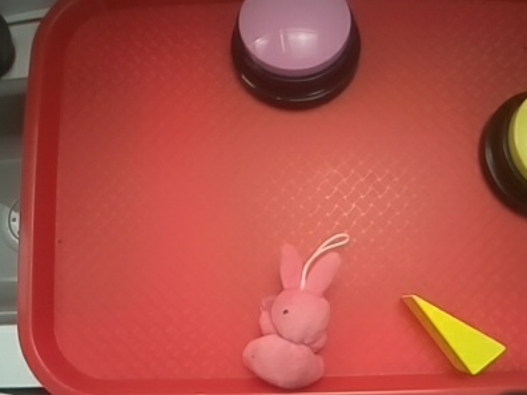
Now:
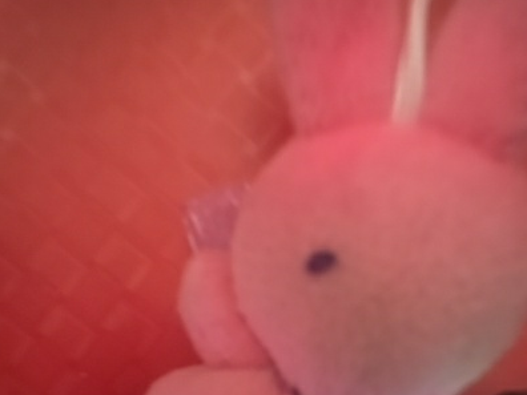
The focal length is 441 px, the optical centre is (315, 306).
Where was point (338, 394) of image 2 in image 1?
[289, 336]
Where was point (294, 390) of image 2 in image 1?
[282, 337]
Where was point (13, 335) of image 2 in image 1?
[210, 330]
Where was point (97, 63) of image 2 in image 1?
[239, 263]
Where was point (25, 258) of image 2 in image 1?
[216, 310]
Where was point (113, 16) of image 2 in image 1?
[244, 251]
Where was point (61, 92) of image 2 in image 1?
[230, 269]
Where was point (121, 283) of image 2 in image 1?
[241, 318]
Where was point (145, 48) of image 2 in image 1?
[251, 260]
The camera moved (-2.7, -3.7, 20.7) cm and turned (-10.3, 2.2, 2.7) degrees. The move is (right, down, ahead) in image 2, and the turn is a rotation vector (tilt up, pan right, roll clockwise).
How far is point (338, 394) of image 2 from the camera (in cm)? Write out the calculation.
Same point in image 1: (289, 336)
Lens distortion: small
Corrected for the turn = (289, 336) rotated by (10.3, -2.2, -2.7) degrees = (271, 258)
Parallax in y = 258 - 394 = -136 px
Pixels from centre = 258 - 306 = -48 px
Depth = (focal length * move down - pixels from centre * move ahead) / parallax = (441 * (-3.7) - (-48) * 20.7) / (-136) = (-1631.7 - (-993.6)) / (-136) = -638.1 / (-136) = 4.7 cm
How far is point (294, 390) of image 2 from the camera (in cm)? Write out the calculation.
Same point in image 1: (282, 337)
Lens distortion: small
Corrected for the turn = (282, 337) rotated by (10.3, -2.2, -2.7) degrees = (264, 259)
Parallax in y = 259 - 390 = -131 px
Pixels from centre = 259 - 306 = -47 px
Depth = (focal length * move down - pixels from centre * move ahead) / parallax = (441 * (-3.7) - (-47) * 20.7) / (-131) = (-1631.7 - (-972.9)) / (-131) = -658.8 / (-131) = 5.0 cm
